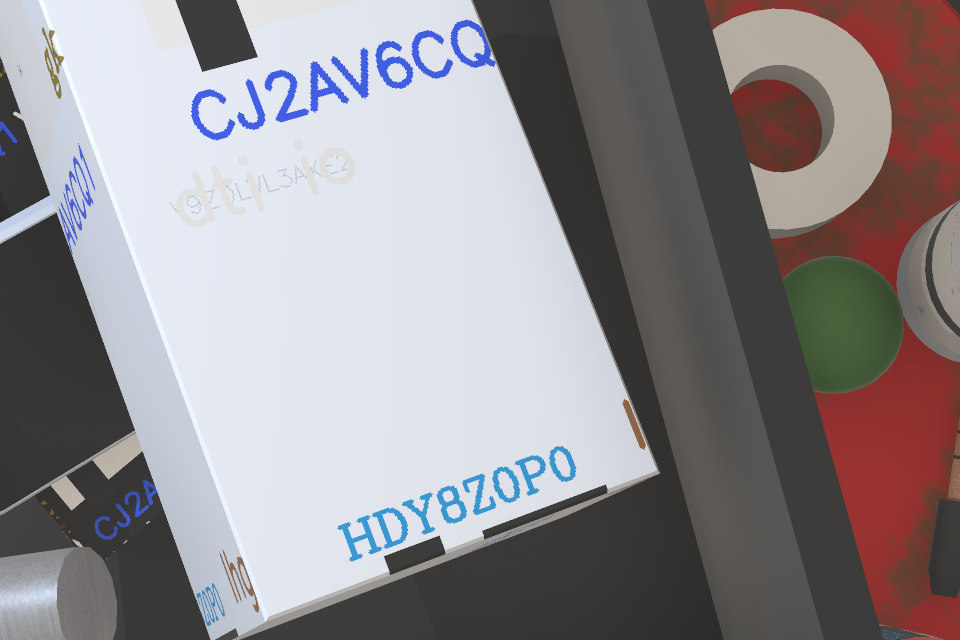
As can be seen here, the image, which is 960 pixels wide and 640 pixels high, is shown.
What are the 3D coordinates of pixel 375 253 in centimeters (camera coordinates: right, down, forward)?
(-2.3, -1.5, 43.3)

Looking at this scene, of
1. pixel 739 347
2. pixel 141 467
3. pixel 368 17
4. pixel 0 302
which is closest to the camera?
pixel 739 347

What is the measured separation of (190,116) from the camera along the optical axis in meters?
0.429

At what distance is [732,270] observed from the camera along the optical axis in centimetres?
41.6

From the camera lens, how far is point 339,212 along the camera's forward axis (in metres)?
0.433

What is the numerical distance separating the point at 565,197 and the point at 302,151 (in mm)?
165

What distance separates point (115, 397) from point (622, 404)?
14.5cm

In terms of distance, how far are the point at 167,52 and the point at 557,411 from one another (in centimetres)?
11.7

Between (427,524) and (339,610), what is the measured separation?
159 mm

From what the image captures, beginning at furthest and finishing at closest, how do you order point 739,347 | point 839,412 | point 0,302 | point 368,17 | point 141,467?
point 839,412 → point 141,467 → point 0,302 → point 368,17 → point 739,347

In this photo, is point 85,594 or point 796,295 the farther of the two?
point 796,295

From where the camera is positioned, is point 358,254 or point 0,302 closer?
point 358,254

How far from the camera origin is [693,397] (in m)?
0.506

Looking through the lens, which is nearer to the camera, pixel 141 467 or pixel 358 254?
pixel 358 254

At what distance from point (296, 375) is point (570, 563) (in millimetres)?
177

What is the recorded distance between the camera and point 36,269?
488 mm

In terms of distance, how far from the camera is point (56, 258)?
490 millimetres

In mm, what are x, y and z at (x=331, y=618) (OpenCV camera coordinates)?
(-43, 87, 572)

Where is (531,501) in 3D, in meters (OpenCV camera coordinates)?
(0.011, 0.040, 0.430)

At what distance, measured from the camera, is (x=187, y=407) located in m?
0.413

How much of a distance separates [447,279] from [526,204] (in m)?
0.027

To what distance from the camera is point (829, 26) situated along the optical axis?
1.889 feet

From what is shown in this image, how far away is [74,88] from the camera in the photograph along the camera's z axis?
1.387 feet
